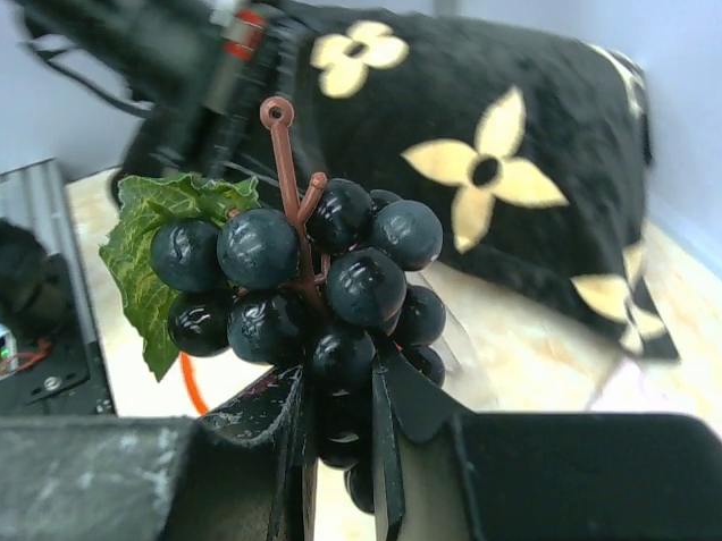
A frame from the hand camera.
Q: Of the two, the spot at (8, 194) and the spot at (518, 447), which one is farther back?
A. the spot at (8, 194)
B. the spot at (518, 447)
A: A.
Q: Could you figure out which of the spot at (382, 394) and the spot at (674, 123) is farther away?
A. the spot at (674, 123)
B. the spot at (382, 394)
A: A.
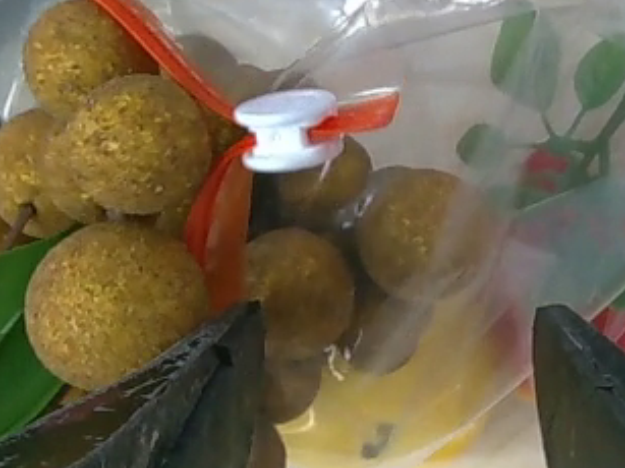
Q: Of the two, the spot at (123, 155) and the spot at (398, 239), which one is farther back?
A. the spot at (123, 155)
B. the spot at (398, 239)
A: B.
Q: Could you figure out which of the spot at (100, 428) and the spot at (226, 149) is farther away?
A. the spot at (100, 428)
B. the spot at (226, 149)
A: B.
